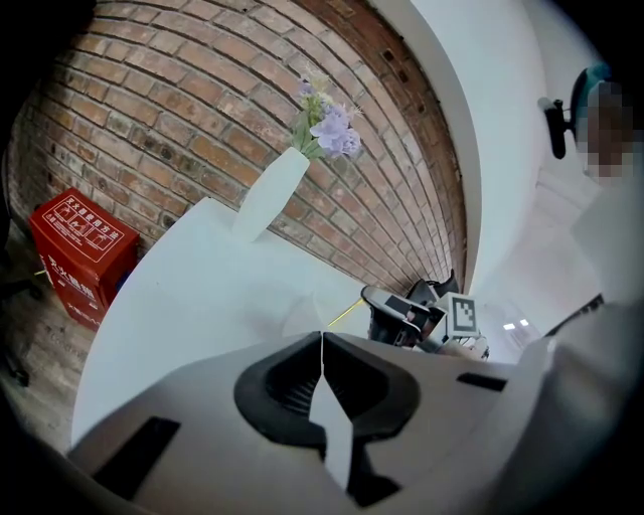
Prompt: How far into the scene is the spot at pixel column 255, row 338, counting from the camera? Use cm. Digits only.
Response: 19.1

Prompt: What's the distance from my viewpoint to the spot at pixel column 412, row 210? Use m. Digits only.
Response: 0.568

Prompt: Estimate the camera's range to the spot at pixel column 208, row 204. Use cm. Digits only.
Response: 30.7

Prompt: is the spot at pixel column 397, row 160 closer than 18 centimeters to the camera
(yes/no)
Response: no

